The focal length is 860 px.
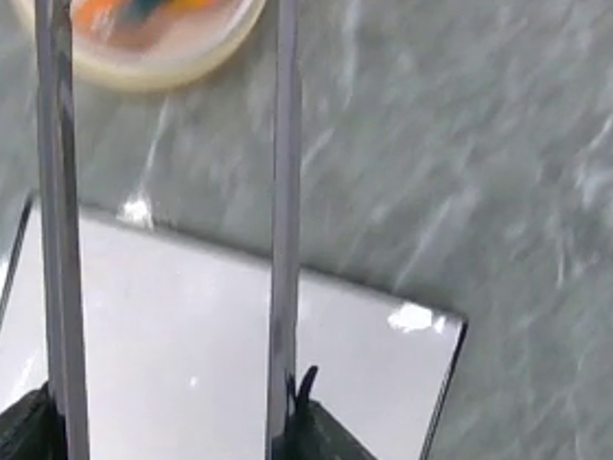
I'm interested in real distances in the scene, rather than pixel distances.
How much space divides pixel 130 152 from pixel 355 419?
0.554 ft

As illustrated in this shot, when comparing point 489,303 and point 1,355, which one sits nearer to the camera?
point 1,355

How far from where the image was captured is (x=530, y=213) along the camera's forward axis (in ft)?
1.45

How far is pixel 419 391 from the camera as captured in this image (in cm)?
41.2

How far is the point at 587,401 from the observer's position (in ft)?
1.45

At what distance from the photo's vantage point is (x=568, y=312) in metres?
0.44

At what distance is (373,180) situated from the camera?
0.43 m

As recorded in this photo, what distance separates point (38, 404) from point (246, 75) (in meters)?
0.31

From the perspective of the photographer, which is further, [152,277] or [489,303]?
[489,303]

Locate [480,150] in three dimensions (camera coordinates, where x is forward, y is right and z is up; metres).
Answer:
(0.440, 0.084, 0.038)

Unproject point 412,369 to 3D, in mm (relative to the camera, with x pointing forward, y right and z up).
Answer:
(411, 50, -66)

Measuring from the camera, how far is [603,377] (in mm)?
444

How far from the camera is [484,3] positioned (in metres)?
0.44

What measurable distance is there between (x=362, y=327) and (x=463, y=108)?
0.12m

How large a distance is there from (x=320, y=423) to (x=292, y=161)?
0.31 metres

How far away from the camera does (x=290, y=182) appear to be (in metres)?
0.42

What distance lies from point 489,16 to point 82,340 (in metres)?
0.25

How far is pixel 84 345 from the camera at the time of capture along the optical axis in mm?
393

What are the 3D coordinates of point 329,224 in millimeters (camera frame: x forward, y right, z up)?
(428, 10, 2)

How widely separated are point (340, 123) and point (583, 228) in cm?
13.3
